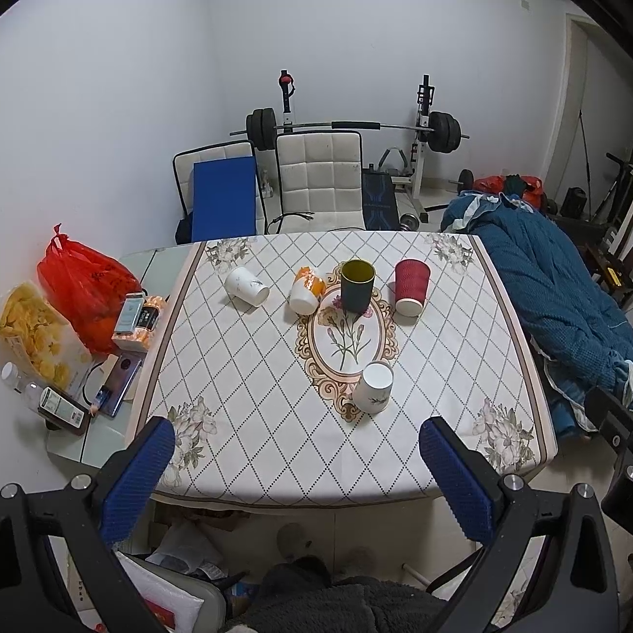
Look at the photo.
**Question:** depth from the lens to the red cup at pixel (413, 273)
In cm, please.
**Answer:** 62 cm

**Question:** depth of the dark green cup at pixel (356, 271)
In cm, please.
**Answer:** 62 cm

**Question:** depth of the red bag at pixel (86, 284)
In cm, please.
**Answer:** 59 cm

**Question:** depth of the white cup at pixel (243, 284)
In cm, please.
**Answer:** 67 cm

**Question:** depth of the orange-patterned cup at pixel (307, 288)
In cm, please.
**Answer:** 63 cm

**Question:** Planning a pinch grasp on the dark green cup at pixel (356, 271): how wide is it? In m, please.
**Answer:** 0.07 m

